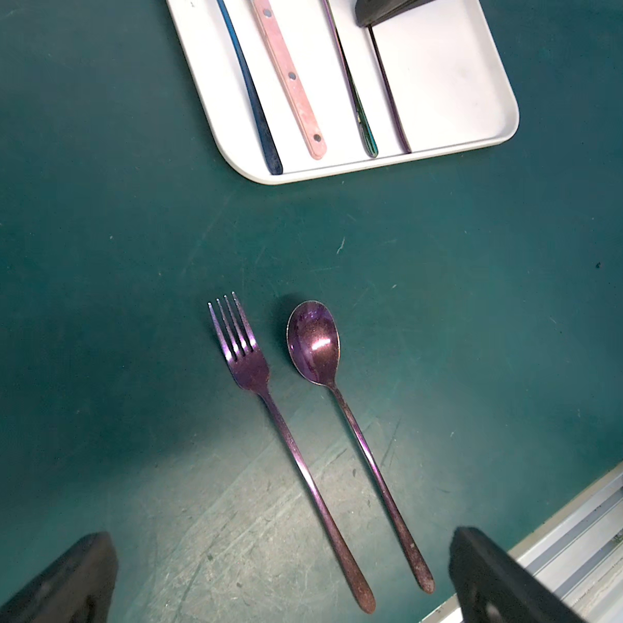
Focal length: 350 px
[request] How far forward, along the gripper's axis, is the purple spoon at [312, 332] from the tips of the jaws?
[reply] Roughly 13.7 cm ahead of the tips.
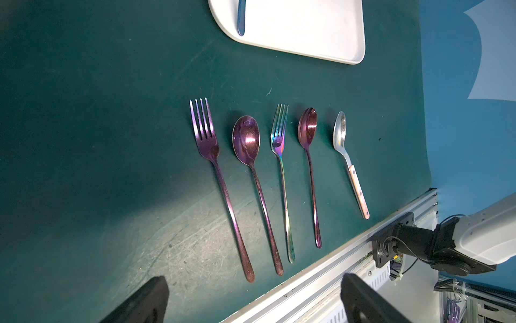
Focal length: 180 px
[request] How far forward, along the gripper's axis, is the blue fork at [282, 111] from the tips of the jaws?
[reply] Roughly 20.0 cm ahead of the tips.
